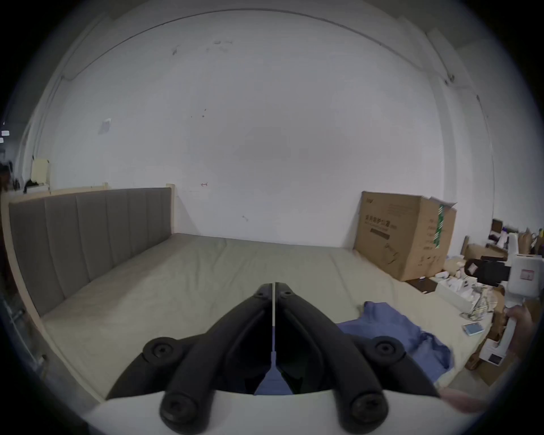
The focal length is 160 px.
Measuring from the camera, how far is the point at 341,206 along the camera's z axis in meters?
1.224

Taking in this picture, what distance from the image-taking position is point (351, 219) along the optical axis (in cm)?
124.9

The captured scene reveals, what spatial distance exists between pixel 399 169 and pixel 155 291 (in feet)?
6.480

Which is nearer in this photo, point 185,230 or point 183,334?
point 183,334

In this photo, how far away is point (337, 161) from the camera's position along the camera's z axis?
1.160m

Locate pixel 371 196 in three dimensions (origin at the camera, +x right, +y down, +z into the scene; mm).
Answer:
(771, -169, 1098)

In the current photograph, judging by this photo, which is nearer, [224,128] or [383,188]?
[224,128]

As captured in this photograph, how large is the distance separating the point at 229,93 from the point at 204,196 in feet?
2.804

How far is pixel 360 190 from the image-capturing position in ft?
3.977

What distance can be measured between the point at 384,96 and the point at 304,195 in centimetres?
141.4

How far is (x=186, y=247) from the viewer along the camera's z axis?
89.4 centimetres

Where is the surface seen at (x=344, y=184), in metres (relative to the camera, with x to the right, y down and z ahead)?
(0.581, -0.272, 1.195)

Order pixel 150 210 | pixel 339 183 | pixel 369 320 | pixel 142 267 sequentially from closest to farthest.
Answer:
pixel 369 320, pixel 142 267, pixel 150 210, pixel 339 183

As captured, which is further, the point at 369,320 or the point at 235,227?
the point at 235,227

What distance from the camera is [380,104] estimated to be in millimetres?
1080

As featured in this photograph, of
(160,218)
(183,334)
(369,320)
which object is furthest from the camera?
(160,218)

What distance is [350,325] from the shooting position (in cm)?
40.2

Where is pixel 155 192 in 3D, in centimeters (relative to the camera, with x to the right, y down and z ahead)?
(-74.1, -16.7, 84.9)

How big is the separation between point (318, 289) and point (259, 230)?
68.4 centimetres

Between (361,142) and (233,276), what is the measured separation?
1382mm

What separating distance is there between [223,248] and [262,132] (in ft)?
2.826

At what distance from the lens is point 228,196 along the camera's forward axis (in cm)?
114.8

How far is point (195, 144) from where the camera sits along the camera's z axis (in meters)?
1.058
